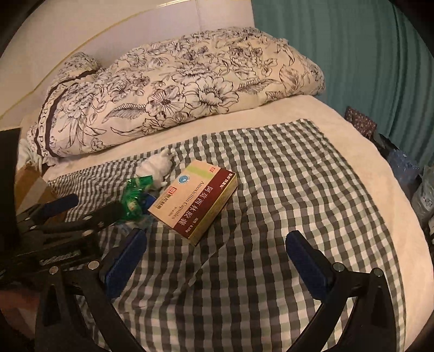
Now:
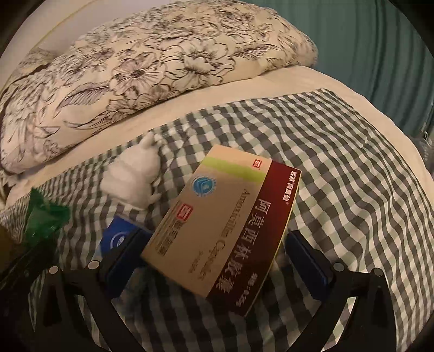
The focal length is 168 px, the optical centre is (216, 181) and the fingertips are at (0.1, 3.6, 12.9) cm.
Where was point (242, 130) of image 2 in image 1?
[222, 151]
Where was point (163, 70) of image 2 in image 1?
[184, 101]
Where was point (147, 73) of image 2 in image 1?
[172, 102]
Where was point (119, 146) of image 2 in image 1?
[149, 151]
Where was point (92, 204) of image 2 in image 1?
[126, 184]
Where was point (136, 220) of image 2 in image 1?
[151, 195]
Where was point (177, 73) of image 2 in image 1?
[193, 104]
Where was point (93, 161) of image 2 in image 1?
[129, 159]
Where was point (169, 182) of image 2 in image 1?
[173, 176]
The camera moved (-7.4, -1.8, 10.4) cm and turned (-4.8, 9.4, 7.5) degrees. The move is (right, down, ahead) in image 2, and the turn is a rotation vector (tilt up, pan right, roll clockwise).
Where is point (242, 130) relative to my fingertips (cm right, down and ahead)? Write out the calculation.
Same point in image 1: (222, 151)
Lens distortion: small
Corrected for the turn = (222, 151) rotated by (4.8, -9.4, -7.5) degrees = (189, 137)
Disparity in x = 189 - 242 = -53 px
Pixels from centre = 189 - 216 = -27 px
Depth = (focal length · move right - pixels from centre · move ahead) / disparity = (168 · (-7.4) - (-27) · 10.4) / (-53) = (-1243.2 - (-280.8)) / (-53) = -962.4 / (-53) = 18.2 cm
Right of the camera ≈ 2.9 cm
Down from the camera ≈ -5.8 cm
From the fingertips = (right, down, depth) - fingertips = (2.9, -5.8, 18.2) - (0.1, 3.6, 12.9) = (2.8, -9.4, 5.3) cm
Would closing now pinch that exact spot? no
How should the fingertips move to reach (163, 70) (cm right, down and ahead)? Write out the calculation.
Same point in image 1: (184, 101)
Lens distortion: too large to triangulate
Depth ≈ 23.0 cm
Right of the camera ≈ -9.1 cm
Down from the camera ≈ -19.2 cm
From the fingertips = (right, down, depth) - fingertips = (-9.1, -19.2, 23.0) - (0.1, 3.6, 12.9) = (-9.2, -22.8, 10.1) cm
Would closing now pinch that exact spot? no
